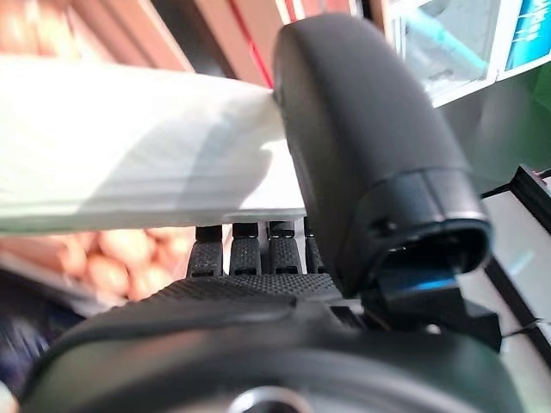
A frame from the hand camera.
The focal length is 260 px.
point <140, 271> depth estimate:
402 millimeters
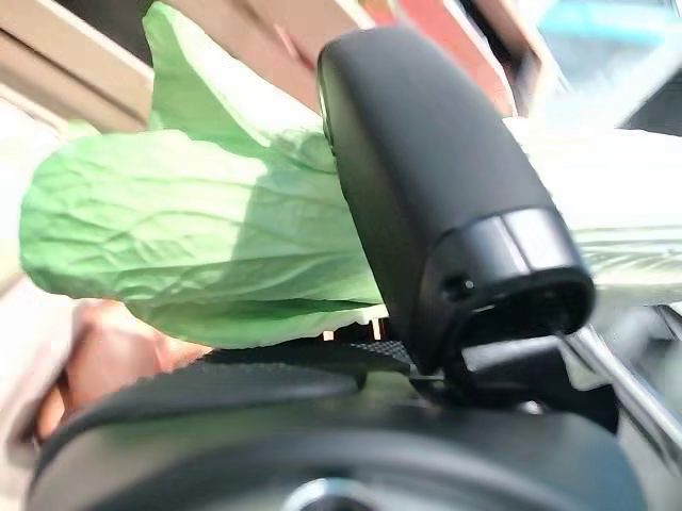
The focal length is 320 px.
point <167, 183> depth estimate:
95 millimeters
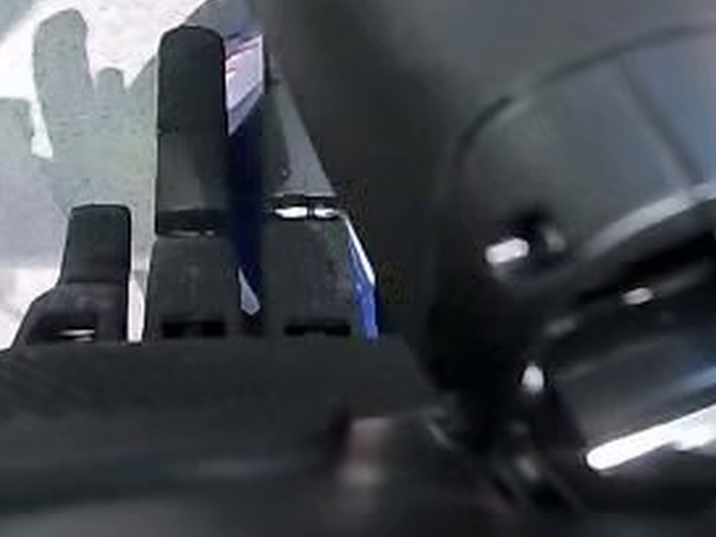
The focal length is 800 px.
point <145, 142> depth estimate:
453 millimeters
